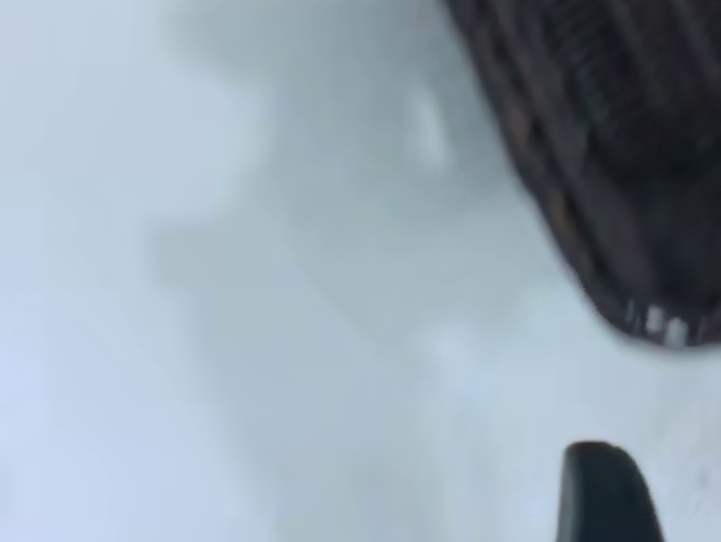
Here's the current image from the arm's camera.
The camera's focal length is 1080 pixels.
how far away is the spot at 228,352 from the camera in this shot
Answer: about 41.9 cm
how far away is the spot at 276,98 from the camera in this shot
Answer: about 40.3 cm
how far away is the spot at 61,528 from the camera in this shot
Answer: about 43.1 cm
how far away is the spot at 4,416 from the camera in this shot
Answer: about 42.3 cm
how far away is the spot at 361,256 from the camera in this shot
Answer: about 41.3 cm
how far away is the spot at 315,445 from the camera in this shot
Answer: about 42.6 cm
